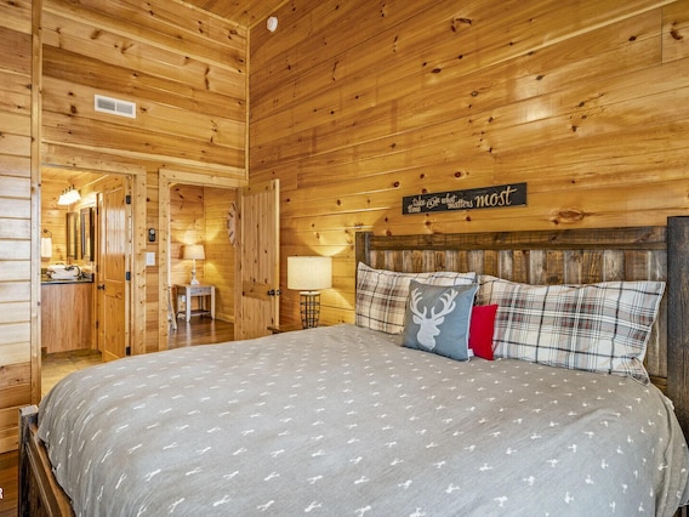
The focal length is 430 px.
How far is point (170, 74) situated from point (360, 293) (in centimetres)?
296

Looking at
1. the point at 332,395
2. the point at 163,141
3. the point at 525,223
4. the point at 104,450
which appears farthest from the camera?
the point at 163,141

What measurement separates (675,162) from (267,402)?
6.74ft

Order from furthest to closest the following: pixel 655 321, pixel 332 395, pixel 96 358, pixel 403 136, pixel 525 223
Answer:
pixel 96 358
pixel 403 136
pixel 525 223
pixel 655 321
pixel 332 395

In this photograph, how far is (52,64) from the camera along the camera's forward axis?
3.56 metres

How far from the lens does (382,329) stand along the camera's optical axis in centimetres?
281

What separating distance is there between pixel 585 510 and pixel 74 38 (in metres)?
4.61

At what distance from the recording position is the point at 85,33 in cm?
372

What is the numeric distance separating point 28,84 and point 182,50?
1608 mm

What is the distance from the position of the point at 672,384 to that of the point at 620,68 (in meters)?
1.49

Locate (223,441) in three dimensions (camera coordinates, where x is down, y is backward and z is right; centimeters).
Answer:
(48, -115, -32)

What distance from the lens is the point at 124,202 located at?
4.14 meters

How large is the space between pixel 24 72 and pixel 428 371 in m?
3.40

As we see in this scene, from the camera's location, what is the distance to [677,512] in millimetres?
1774

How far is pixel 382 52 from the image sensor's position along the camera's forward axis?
332 centimetres

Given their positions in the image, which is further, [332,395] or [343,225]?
[343,225]

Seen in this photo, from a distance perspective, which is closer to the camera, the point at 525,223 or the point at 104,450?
the point at 104,450

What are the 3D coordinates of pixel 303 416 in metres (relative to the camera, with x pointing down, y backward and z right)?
(0.48, -1.33, -0.12)

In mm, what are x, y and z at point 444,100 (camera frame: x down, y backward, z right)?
(-1049, -2897, 662)

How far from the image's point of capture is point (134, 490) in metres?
0.98

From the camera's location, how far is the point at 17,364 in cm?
305

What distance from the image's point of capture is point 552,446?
1.16 m

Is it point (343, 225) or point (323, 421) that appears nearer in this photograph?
point (323, 421)
